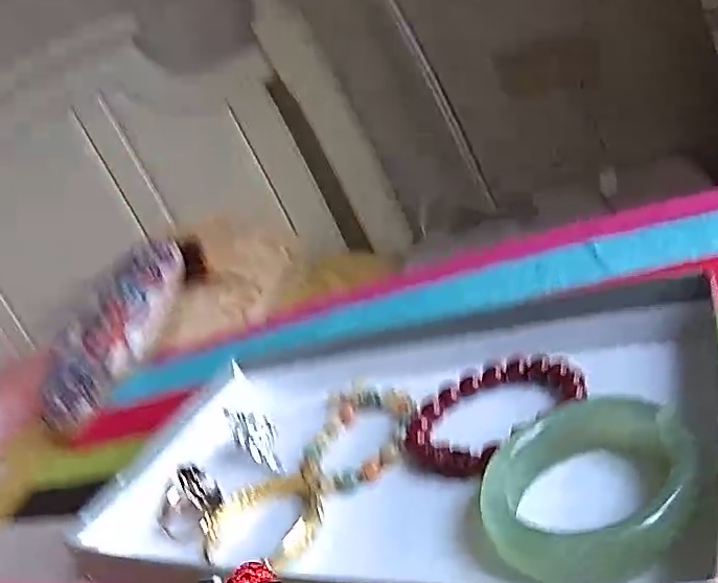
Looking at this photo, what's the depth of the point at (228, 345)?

1.8 ft

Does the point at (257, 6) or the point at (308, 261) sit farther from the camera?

the point at (308, 261)

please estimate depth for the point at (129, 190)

4.3 ft

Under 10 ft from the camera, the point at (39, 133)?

yep

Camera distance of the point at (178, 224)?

4.3 ft

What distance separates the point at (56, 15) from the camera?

3.9 ft

